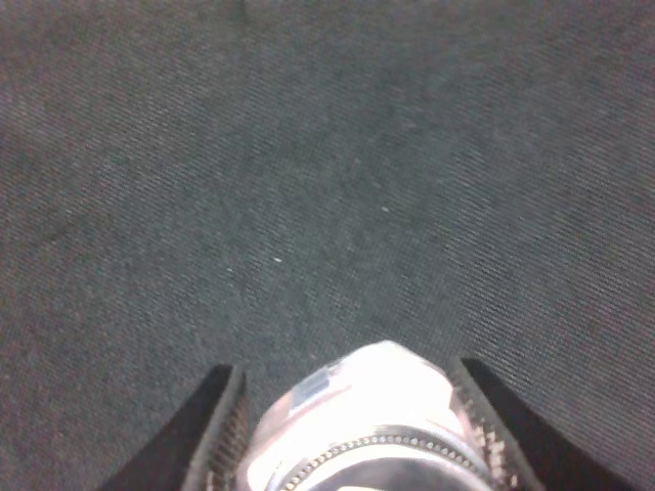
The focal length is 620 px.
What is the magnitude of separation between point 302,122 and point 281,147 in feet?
0.043

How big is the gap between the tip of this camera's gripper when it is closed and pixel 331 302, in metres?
0.128

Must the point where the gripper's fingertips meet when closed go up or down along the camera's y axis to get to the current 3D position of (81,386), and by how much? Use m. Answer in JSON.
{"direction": "down", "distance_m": 0.028}

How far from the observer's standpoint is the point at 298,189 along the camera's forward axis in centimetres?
25.0

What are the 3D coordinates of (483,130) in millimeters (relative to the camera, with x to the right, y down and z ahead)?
(59, -44, 239)

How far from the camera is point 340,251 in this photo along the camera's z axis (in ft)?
0.812

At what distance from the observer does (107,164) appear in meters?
0.263

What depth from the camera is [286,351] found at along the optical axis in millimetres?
250

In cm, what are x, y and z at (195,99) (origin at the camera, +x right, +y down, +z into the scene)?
(-5.5, -6.0, 25.7)

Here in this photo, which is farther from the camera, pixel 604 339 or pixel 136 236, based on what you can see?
pixel 136 236

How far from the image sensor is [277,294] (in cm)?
25.1

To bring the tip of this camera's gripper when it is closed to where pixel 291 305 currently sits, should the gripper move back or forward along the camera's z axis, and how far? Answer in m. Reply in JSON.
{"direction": "forward", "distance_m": 0.130}

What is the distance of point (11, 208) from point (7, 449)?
0.334ft

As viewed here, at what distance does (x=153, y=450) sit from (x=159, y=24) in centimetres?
21.5

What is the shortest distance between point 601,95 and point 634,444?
0.423ft

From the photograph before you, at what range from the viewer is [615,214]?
23.3 centimetres

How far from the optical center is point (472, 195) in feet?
0.786

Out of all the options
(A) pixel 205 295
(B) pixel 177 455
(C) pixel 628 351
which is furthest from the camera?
(A) pixel 205 295

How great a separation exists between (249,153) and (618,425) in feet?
0.573

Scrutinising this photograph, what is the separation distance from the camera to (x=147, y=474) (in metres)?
0.081

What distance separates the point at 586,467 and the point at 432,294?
155mm

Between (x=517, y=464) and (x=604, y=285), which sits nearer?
(x=517, y=464)

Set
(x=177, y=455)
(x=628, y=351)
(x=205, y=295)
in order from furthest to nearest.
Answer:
(x=205, y=295) > (x=628, y=351) > (x=177, y=455)

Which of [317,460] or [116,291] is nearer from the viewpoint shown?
[317,460]

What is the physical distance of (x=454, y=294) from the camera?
9.44 inches

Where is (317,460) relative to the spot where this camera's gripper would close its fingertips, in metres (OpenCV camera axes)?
(-0.004, 0.000, -0.032)

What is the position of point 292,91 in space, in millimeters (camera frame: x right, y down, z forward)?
(-15, -62, 251)
